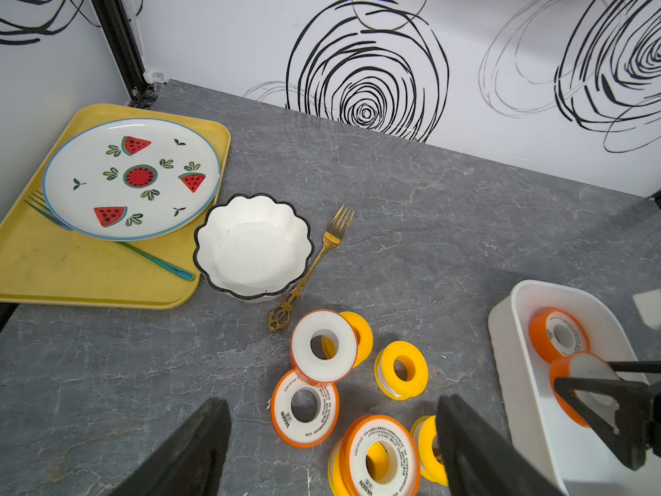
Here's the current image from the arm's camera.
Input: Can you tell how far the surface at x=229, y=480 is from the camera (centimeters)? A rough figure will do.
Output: 26cm
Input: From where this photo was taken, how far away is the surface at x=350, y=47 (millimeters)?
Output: 490mm
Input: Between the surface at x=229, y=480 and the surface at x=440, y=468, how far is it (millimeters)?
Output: 207mm
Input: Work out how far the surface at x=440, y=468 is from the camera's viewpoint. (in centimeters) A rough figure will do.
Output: 28cm
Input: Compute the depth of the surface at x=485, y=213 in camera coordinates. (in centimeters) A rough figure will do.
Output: 52cm
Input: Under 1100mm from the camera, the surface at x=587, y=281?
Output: Yes
